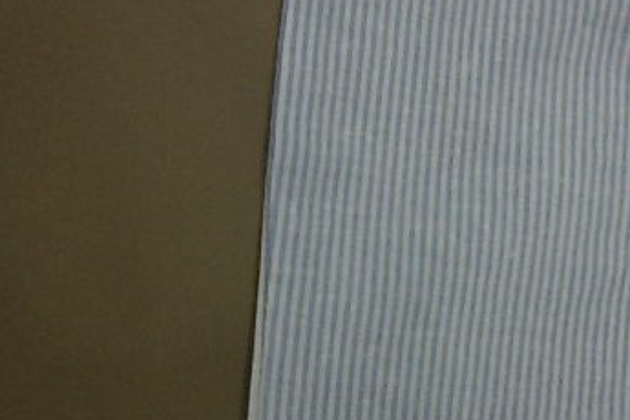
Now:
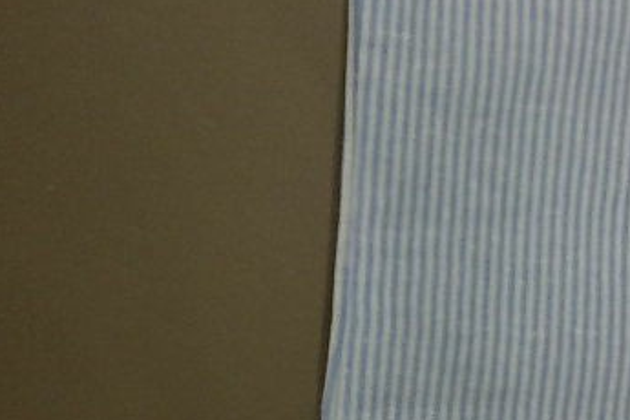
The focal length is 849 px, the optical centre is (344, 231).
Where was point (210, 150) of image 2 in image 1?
[133, 372]
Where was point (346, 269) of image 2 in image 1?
out of view
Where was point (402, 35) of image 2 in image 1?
[307, 270]
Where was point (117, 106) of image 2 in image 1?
[51, 333]
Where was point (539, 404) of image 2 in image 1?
out of view
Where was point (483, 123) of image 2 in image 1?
[376, 347]
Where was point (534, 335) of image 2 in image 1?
out of view
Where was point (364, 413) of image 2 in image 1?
out of view
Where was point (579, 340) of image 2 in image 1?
out of view
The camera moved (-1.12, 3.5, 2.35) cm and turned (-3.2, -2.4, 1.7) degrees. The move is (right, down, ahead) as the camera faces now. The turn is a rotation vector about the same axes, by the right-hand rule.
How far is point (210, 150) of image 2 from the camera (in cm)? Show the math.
In image 1: (133, 372)
Lens distortion: small
With the camera's turn undone = (133, 372) rotated by (3.2, 2.4, -1.7) degrees = (175, 328)
Parallax in y = 328 − 150 = 178 px
Pixels from centre = 328 − 231 = 97 px
Depth = (focal length × move down − pixels from centre × move ahead) ÷ parallax = (849 × 3.5 − 97 × 2.35) ÷ 178 = (2971.5 − 227.95) ÷ 178 = 2743.55 ÷ 178 = 15.4 cm
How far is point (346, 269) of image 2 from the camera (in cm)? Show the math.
In image 1: out of view, so can't triangulate
Depth ≈ 15.7 cm
